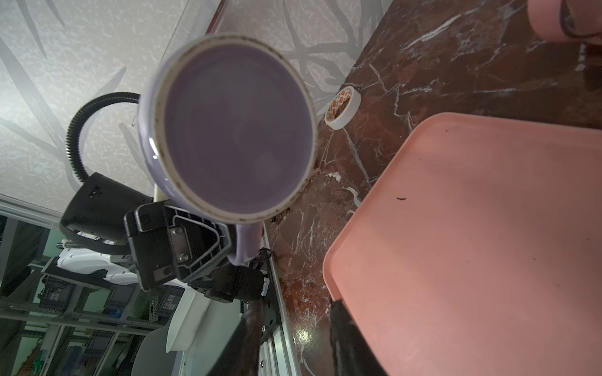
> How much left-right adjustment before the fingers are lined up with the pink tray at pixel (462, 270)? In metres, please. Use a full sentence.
The lateral move that lines the hand up with the pink tray at pixel (462, 270) is 0.159 m right.
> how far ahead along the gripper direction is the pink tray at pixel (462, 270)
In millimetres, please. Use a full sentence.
The approach-axis offset between the TCP and the pink tray at pixel (462, 270) is 80 mm.
